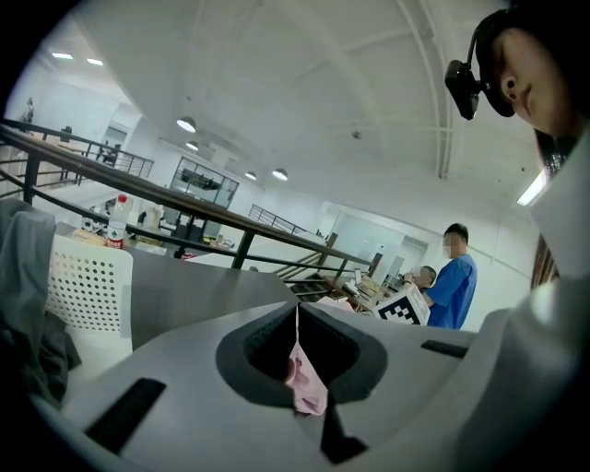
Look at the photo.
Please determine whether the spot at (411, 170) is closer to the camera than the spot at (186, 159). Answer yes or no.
yes

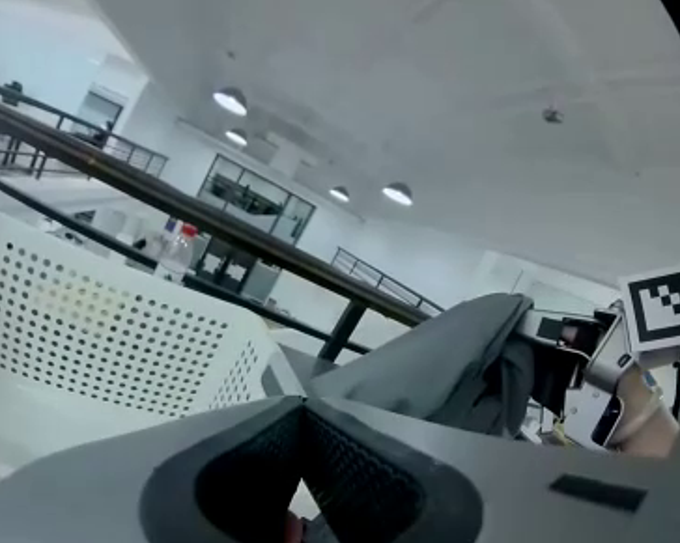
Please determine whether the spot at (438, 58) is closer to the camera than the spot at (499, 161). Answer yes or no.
yes

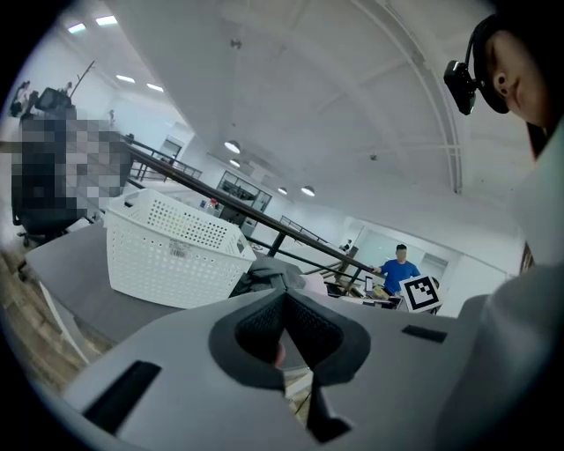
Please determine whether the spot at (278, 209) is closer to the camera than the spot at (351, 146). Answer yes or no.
no

